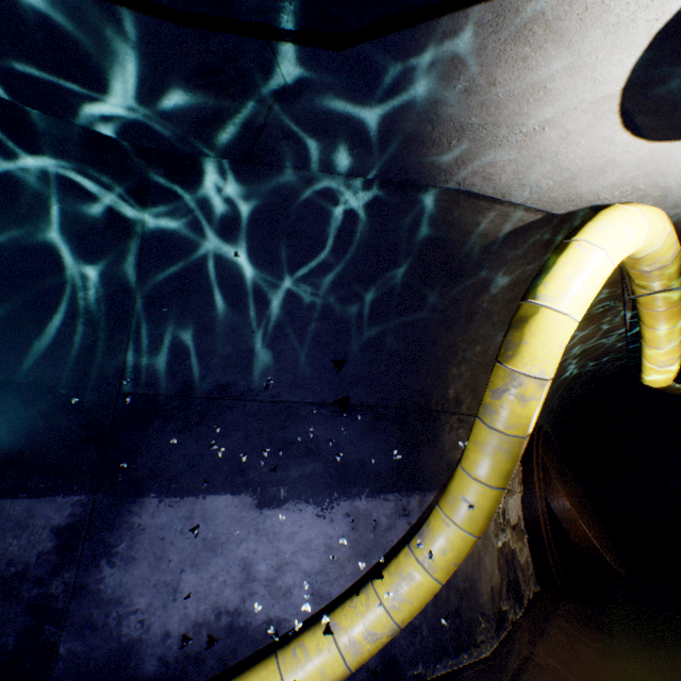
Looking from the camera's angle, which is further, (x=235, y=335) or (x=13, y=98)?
(x=235, y=335)

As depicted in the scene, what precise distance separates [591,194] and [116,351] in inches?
176

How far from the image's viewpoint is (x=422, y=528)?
3000mm

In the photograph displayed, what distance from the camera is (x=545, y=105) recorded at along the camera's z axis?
208cm

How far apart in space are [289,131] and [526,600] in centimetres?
660

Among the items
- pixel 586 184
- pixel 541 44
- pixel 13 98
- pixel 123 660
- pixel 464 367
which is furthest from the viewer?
pixel 464 367

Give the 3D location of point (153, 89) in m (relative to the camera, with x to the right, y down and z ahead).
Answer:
(-1.13, -1.51, 2.06)

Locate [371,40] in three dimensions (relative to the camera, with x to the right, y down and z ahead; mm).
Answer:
(165, -1571, 1786)

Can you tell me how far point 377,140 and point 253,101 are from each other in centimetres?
83

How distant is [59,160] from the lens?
2553mm

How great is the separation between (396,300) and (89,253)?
290 centimetres

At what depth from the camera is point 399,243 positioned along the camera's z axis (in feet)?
10.6

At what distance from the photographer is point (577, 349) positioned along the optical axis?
6.02 meters

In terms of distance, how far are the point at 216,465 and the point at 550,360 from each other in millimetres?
3160

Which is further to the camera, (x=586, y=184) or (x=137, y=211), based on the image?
(x=137, y=211)

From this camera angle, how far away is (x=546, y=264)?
257cm

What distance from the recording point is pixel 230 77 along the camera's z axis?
1.98 meters

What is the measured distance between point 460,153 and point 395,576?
3.37 metres

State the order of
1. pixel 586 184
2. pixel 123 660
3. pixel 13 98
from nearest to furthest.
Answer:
pixel 13 98, pixel 586 184, pixel 123 660

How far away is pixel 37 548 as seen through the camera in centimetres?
292

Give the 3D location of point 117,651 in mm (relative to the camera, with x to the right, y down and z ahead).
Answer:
(-1892, 2642, 2891)

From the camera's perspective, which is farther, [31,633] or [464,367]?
[464,367]

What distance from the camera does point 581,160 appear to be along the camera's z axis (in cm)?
245
